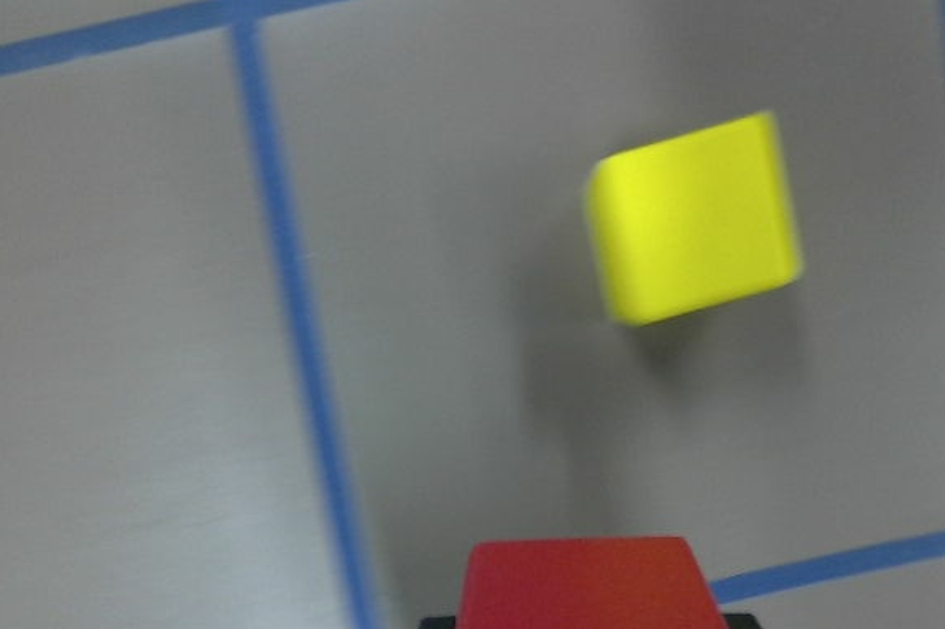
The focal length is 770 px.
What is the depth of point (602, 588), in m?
0.147
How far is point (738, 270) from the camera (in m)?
0.240
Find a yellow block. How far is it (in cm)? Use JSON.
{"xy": [691, 220], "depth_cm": 23.6}
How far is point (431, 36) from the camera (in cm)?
26.5
